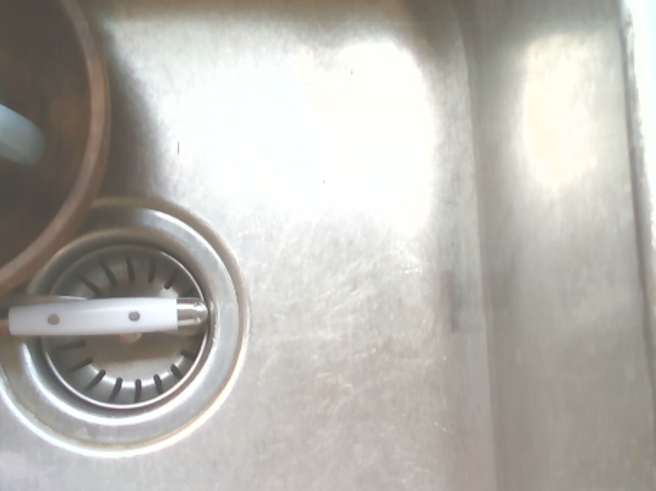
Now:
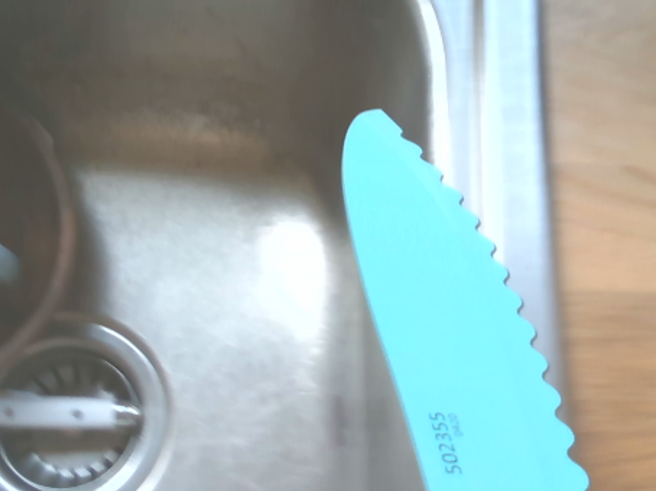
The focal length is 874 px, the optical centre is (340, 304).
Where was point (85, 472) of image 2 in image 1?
[150, 382]
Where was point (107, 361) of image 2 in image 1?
[165, 253]
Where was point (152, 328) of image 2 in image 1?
[212, 207]
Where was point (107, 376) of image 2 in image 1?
[167, 270]
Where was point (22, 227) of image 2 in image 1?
[43, 90]
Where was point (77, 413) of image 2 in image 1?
[133, 315]
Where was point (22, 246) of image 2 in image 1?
[46, 113]
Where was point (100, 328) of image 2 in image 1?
[152, 213]
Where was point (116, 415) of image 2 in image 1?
[178, 313]
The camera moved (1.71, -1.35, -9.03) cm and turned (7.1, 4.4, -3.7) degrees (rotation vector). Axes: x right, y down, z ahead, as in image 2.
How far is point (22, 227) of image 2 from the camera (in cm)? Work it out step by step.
Match in image 1: (43, 90)
Lens distortion: small
With the camera's turn undone = (43, 90) rotated by (-7.1, -4.4, 3.7) degrees = (-15, 177)
Disparity in y = 177 - 227 = -50 px
Pixels from centre = 177 - 304 = -127 px
Depth = (focal length * move down - pixels from centre * move ahead) / disparity = (874 * (-1.35) - (-127) * (-9.03)) / (-50) = (-1179.9 - 1146.81) / (-50) = -2326.71 / (-50) = 46.5 cm
